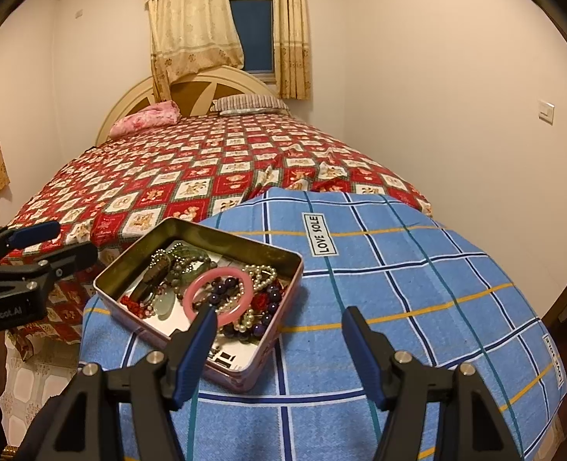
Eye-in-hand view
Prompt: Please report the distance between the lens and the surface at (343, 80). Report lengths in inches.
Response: 82.1 inches

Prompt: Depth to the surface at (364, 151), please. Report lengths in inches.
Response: 82.0 inches

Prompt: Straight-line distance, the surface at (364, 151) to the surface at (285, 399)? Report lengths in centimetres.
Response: 225.1 centimetres

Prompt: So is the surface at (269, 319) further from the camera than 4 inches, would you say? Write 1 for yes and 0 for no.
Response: 1

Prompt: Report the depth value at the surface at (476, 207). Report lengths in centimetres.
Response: 99.1 centimetres

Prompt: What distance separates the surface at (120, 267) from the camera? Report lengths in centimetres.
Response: 23.3 centimetres

